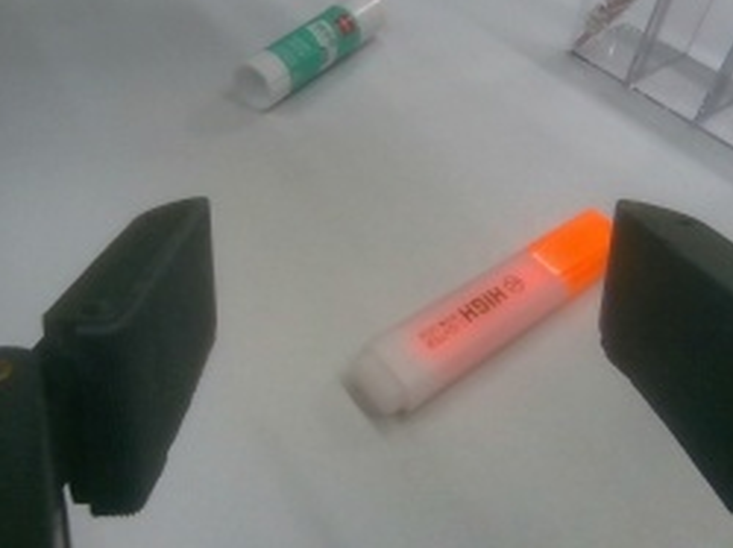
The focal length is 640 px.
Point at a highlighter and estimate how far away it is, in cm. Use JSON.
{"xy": [485, 312], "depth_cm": 21.3}
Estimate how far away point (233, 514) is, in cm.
17.7
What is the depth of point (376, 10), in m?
0.348
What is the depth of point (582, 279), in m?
0.232
